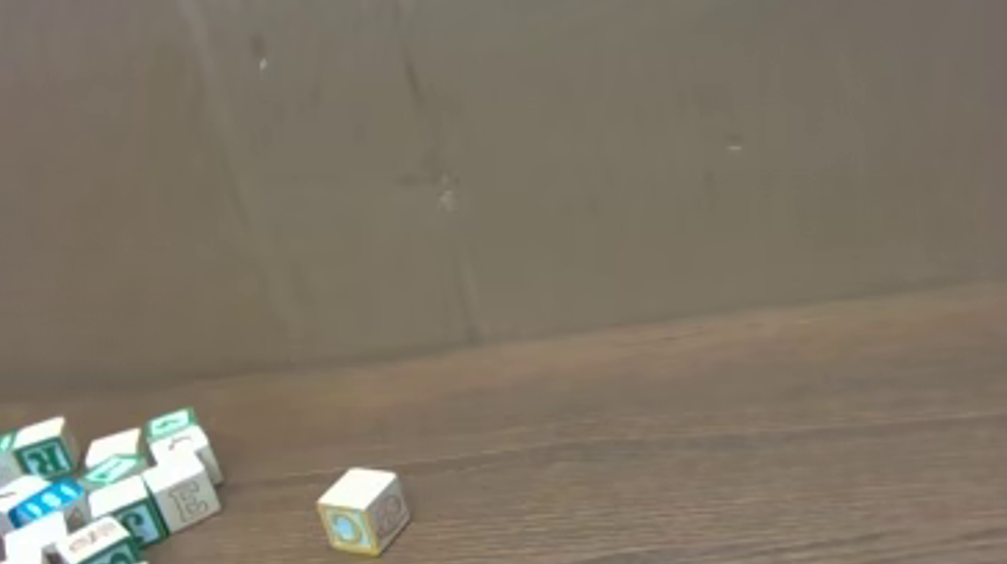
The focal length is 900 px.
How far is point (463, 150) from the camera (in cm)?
59.3
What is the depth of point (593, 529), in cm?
42.7
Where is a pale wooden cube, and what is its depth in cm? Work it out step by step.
Pixel: (363, 507)
Endpoints: (319, 511), (408, 511)
Span in pixels = 408 - 319 = 89 px
Actual span ≈ 4.4 cm
Depth = focal length * actual span / span in pixels = 900 * 4.4 / 89 = 44.5 cm
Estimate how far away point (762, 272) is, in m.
0.600
